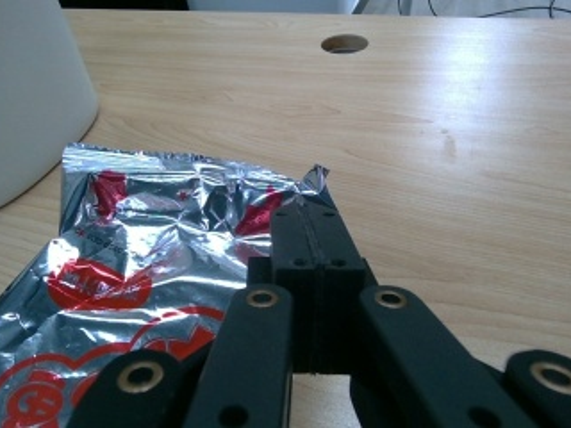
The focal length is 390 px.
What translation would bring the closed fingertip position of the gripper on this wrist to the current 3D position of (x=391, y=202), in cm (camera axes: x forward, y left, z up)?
(13.4, -6.2, 1.4)

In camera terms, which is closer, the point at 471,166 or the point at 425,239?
the point at 425,239

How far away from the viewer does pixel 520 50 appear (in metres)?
0.37

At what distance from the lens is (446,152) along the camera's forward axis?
27.6cm

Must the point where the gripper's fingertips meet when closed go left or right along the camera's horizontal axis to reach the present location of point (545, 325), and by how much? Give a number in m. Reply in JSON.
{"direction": "right", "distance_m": 0.116}

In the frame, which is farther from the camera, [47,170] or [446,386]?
[47,170]

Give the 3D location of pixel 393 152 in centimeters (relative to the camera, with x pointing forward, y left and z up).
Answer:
(28.1, -7.7, 4.4)

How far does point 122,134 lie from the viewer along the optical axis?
32.8 cm

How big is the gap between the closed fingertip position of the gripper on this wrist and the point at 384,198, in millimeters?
149

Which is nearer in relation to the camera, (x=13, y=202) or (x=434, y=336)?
(x=434, y=336)

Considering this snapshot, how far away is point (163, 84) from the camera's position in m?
0.39

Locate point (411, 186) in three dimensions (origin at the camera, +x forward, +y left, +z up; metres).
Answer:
(0.255, -0.081, 0.018)

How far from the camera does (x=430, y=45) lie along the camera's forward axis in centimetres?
39.5

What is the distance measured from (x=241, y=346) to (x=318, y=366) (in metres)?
0.03

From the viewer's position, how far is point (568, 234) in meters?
0.22

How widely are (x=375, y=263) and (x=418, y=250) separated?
0.03m

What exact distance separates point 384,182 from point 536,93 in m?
0.17

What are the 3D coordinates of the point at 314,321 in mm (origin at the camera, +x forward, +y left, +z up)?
(81, -6, -22)

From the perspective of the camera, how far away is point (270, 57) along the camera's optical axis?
0.41 meters

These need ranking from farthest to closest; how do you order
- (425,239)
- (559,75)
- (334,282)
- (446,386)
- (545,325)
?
(559,75), (425,239), (545,325), (334,282), (446,386)

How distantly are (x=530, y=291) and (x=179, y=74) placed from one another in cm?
36.2

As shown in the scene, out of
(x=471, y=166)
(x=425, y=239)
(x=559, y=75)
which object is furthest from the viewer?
(x=559, y=75)

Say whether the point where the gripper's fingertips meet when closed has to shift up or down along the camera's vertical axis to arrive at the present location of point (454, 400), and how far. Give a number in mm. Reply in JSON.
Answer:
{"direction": "down", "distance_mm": 17}

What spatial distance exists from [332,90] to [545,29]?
0.770 ft

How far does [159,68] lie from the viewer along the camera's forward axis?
41.5 centimetres

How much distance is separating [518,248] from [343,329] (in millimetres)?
175

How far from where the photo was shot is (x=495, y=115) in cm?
30.3
